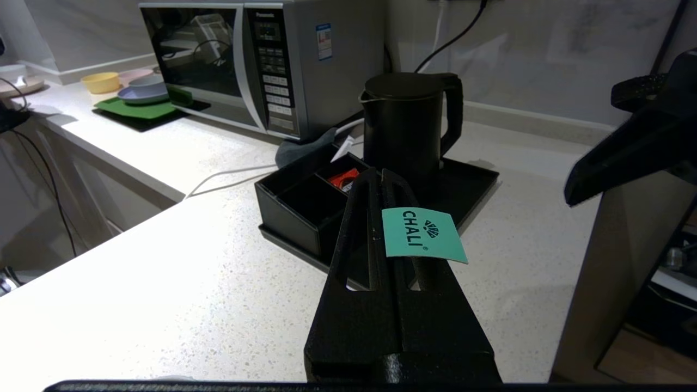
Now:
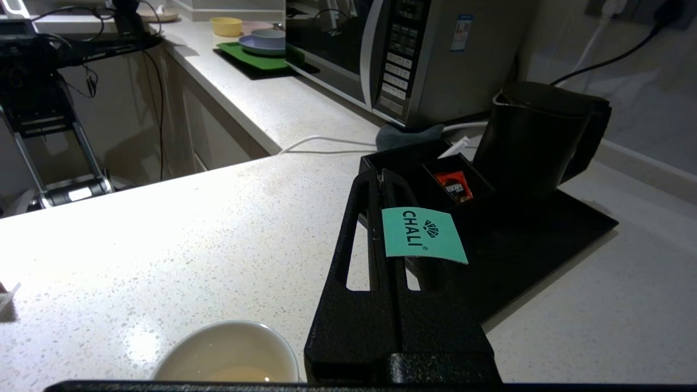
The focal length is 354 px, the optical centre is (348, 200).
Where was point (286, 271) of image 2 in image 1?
[211, 313]
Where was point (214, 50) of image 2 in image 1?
[94, 111]
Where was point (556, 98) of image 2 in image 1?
[410, 84]
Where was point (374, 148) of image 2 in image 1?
[276, 167]
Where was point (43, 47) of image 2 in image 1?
out of view
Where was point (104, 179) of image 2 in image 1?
[6, 279]
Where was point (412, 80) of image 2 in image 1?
[292, 96]
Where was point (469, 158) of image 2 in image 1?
[358, 154]
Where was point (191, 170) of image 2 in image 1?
[108, 236]
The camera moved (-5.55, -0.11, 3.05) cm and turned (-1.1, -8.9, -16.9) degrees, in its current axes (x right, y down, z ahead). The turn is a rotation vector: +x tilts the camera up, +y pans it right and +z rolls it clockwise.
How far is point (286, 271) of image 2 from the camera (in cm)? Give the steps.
Same point in image 1: (211, 313)
Lens distortion: small
Without the rotation = (211, 313) rotated by (1.1, 8.9, 16.9) degrees = (247, 266)
Shift in x = 247 - 286 = -39 px
Pixels from centre = 247 - 348 = -101 px
Depth = (focal length · move right - pixels from centre · move ahead) / shift = (354 · (-5.55) - (-101) · 3.05) / (-39) = (-1964.7 - (-308.05)) / (-39) = -1656.65 / (-39) = 42.5 cm
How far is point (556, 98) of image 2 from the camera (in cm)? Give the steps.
Same point in image 1: (410, 84)
Lens distortion: small
Without the rotation = (410, 84) rotated by (1.1, 8.9, 16.9) degrees = (503, 103)
Shift in x = 503 - 556 = -53 px
Pixels from centre = 503 - 348 = 155 px
Depth = (focal length · move right - pixels from centre · move ahead) / shift = (354 · (-5.55) - 155 · 3.05) / (-53) = (-1964.7 - 472.75) / (-53) = -2437.45 / (-53) = 46.0 cm
